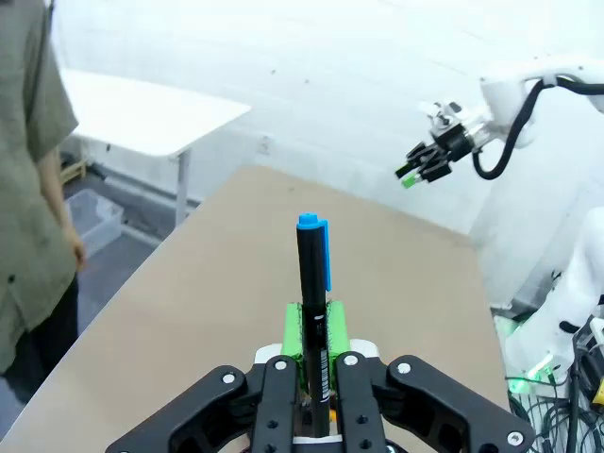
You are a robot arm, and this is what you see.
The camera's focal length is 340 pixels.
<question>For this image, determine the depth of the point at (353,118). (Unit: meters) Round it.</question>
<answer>Maybe 1.60 m.</answer>
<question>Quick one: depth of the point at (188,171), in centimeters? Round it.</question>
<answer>The camera is 110 cm from the point at (188,171).</answer>
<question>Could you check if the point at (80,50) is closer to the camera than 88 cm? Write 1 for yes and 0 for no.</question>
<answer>0</answer>
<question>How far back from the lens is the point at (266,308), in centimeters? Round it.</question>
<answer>Depth: 47 cm.</answer>
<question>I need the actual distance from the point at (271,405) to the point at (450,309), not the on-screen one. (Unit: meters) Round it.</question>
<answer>About 0.55 m.</answer>
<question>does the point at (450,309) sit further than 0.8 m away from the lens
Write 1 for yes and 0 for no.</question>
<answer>0</answer>
